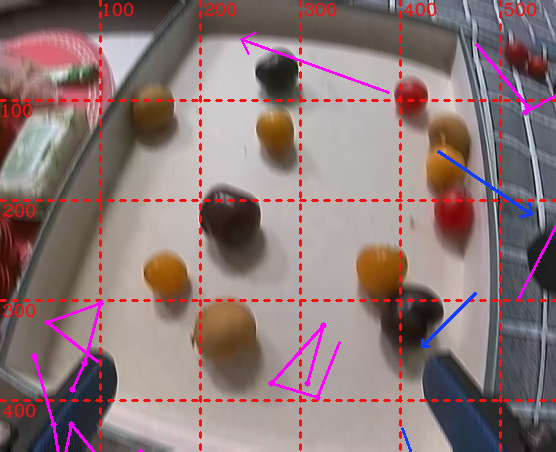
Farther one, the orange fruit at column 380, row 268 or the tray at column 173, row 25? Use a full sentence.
Looking at the orange fruit at column 380, row 268 and the tray at column 173, row 25, the one further back is the tray.
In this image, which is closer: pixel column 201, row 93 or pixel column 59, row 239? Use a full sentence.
Of pixel column 59, row 239 and pixel column 201, row 93, the one nearer the lens is pixel column 59, row 239.
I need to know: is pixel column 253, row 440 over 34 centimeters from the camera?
Nope.
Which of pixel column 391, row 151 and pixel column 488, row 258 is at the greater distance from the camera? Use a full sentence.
Ranking pixel column 391, row 151 and pixel column 488, row 258 by depth, the farther comes out as pixel column 391, row 151.
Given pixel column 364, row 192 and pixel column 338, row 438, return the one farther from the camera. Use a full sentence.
Of pixel column 364, row 192 and pixel column 338, row 438, the one farther from the camera is pixel column 364, row 192.
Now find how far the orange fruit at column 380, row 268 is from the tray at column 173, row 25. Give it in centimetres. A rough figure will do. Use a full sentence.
A straight line from the tray at column 173, row 25 to the orange fruit at column 380, row 268 would be 22 centimeters long.
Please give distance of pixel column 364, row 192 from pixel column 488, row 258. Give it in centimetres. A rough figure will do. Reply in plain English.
Straight-line distance, pixel column 364, row 192 to pixel column 488, row 258: 7 centimeters.
